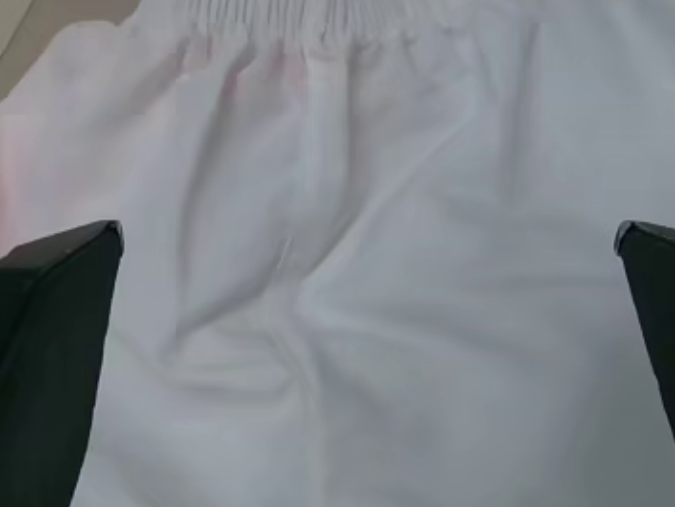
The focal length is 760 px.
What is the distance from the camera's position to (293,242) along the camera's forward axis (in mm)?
247

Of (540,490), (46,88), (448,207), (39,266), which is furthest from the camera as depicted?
(46,88)

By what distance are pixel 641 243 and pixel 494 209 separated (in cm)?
13.9

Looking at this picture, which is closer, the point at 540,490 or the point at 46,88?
the point at 540,490

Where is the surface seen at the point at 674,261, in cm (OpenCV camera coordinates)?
(4.1, 0.1, 9.4)

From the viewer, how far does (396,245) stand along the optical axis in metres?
0.240

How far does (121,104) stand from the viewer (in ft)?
0.961

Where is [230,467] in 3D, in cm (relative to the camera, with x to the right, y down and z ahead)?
(-3.0, 6.0, 21.2)

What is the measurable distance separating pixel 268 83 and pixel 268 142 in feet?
0.106

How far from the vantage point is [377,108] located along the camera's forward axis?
268mm

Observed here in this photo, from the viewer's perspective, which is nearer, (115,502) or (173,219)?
(115,502)

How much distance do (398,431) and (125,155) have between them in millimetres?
146

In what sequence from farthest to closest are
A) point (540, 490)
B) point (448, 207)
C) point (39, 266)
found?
point (448, 207) → point (540, 490) → point (39, 266)

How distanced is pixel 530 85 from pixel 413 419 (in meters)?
0.124

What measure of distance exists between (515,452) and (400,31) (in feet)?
0.527

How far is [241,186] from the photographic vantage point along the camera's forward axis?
26.3cm

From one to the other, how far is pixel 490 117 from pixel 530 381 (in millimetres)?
94

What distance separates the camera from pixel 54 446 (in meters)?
0.077

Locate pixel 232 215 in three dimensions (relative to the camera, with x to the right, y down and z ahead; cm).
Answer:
(-3.7, -1.3, 25.7)

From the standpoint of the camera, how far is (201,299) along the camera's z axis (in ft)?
0.781

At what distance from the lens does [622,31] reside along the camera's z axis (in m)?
0.266

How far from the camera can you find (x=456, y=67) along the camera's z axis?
0.267 metres

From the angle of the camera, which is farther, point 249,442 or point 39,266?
point 249,442
